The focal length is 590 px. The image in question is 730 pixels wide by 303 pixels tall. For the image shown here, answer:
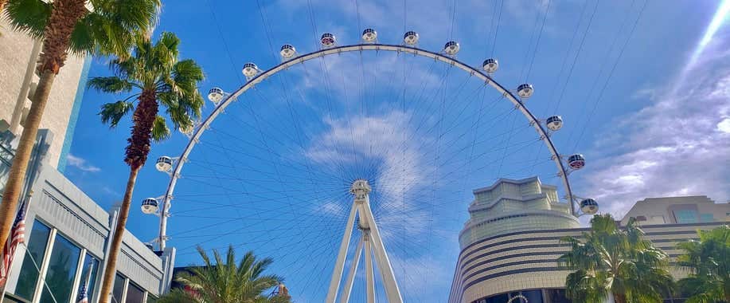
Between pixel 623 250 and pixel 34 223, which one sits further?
pixel 623 250

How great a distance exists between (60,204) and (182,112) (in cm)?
761

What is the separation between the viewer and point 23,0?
19391 mm

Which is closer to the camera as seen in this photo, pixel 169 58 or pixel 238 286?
pixel 169 58

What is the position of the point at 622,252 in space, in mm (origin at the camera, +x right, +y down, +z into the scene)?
(15240, 5969, 34844)

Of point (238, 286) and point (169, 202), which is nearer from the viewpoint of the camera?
point (238, 286)

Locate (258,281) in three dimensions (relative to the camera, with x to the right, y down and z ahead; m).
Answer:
(-6.18, 7.54, 34.06)

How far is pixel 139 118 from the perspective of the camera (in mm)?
25219

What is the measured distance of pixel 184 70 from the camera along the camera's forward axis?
27953 millimetres

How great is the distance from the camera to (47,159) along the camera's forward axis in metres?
27.5

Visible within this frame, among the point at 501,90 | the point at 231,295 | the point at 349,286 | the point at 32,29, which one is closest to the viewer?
the point at 32,29

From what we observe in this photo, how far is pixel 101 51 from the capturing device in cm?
2144

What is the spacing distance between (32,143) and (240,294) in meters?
18.4

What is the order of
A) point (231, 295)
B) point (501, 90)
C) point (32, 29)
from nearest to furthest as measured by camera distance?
point (32, 29) < point (231, 295) < point (501, 90)

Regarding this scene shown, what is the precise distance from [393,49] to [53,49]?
41485 mm

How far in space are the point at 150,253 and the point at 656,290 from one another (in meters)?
31.4

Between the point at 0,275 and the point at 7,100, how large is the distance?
1300 cm

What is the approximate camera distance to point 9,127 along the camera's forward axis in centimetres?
2773

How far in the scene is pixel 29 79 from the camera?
104 ft

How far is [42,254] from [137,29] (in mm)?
12656

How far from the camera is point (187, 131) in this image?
29.4 metres

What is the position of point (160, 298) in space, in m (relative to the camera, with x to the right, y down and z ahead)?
(-11.05, 7.93, 31.75)

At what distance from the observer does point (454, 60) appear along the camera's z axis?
57.0m
